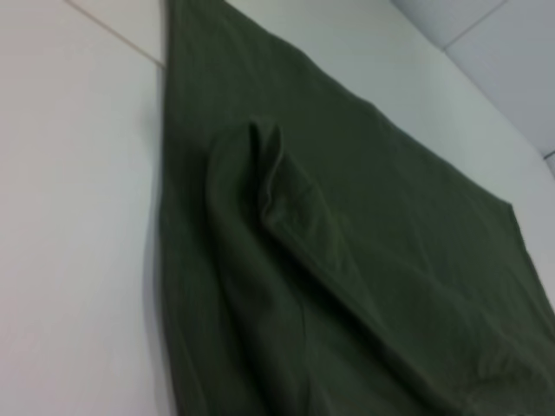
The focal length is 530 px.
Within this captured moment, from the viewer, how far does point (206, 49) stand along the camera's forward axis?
35.3cm

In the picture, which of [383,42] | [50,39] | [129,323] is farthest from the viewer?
[383,42]

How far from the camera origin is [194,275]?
238mm

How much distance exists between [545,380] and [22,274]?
0.439m

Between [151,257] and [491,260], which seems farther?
[491,260]

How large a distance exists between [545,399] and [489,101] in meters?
0.708

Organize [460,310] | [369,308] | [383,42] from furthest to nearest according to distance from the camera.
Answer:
[383,42]
[460,310]
[369,308]

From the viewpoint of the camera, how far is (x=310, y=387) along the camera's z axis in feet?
0.786

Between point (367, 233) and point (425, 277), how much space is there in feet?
0.217

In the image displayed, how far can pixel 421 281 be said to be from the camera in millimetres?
395

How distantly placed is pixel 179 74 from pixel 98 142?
9.2 centimetres

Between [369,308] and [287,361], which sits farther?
[369,308]

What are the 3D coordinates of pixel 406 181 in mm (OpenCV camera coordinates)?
(122, -27, 480)

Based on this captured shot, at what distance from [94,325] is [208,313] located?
0.053 m

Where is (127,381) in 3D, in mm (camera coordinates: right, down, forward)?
(-52, 62, 192)

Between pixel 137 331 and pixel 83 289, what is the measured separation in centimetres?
2.6

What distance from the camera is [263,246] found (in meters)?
0.283

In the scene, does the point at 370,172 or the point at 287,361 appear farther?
the point at 370,172

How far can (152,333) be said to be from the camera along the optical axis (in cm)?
21.1

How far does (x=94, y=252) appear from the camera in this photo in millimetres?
212

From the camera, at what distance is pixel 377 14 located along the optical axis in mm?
751

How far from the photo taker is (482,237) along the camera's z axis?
543 mm

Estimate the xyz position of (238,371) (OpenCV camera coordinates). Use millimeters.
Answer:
(-14, 69, 227)
